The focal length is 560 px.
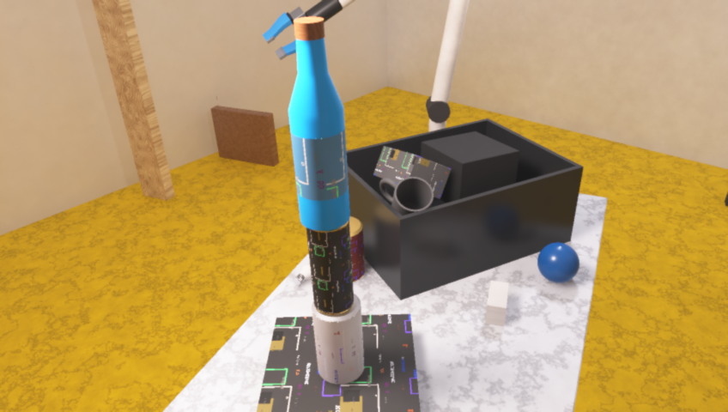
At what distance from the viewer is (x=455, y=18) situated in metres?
1.21

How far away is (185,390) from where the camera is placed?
2.771 ft

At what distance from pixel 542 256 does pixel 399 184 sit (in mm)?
295

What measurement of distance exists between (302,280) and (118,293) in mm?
1834

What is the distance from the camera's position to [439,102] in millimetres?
1299

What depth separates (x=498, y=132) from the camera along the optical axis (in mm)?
1268

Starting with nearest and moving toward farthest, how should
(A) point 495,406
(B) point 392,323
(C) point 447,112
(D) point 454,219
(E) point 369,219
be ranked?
(A) point 495,406 < (B) point 392,323 < (D) point 454,219 < (E) point 369,219 < (C) point 447,112

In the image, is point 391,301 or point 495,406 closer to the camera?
point 495,406

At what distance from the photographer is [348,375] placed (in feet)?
2.52

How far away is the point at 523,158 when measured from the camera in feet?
3.97

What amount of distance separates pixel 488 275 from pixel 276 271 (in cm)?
173.0

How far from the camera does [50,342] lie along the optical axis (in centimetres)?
228.9

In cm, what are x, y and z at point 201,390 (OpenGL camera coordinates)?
(-24.5, -27.8, -84.5)

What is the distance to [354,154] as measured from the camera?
1177 mm

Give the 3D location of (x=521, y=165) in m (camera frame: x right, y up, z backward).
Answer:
(0.344, 0.089, -1.222)

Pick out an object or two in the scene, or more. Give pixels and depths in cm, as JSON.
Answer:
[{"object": "ball", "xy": [558, 263], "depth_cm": 99.4}, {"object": "block", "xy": [497, 303], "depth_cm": 93.1}, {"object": "can", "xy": [339, 344], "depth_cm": 73.8}, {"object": "box", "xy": [411, 167], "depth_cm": 100.7}]

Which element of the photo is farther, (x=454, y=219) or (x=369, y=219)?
(x=369, y=219)

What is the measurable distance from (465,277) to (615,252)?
192.2 centimetres
